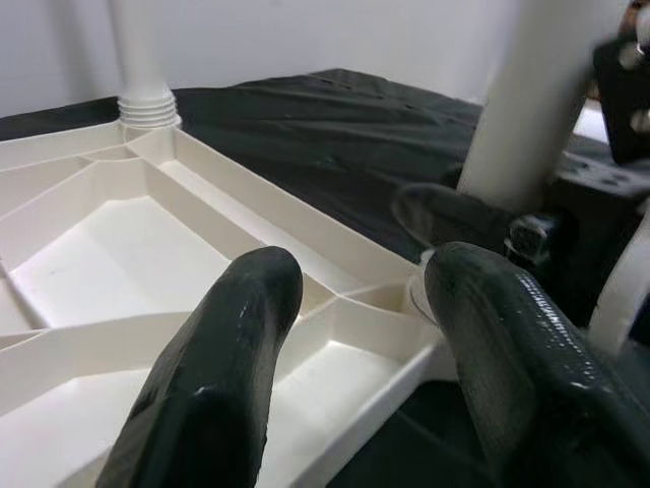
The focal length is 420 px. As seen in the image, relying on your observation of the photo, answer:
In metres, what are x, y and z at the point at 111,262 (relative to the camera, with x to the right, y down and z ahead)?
(-0.130, 0.012, 0.246)

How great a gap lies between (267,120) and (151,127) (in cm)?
16.5

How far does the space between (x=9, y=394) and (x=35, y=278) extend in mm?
85

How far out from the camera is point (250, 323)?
0.066m

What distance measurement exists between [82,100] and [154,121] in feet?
0.369

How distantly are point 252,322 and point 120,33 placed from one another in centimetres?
36.1

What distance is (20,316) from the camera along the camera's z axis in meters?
0.197

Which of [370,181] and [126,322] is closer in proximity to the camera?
[126,322]

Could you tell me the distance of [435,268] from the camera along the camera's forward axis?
0.095 meters

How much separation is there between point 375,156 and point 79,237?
279mm

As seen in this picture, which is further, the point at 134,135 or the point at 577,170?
the point at 134,135

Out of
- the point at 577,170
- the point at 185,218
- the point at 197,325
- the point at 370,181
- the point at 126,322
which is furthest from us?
the point at 370,181

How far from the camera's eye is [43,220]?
0.250 m

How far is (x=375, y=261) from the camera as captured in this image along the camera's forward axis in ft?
0.791

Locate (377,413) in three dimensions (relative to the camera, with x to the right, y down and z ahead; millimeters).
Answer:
(19, 66, 160)

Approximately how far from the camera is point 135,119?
0.369 meters

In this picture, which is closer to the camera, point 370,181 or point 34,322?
point 34,322

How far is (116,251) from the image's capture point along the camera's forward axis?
10.04 inches

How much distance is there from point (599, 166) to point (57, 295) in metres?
0.257

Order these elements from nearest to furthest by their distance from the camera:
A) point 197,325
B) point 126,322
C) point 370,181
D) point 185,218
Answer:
point 197,325
point 126,322
point 185,218
point 370,181

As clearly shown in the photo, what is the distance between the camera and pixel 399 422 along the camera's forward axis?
0.175m

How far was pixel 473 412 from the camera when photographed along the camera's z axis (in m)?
0.075

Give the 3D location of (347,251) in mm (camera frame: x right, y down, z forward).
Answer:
(12, 5, 256)
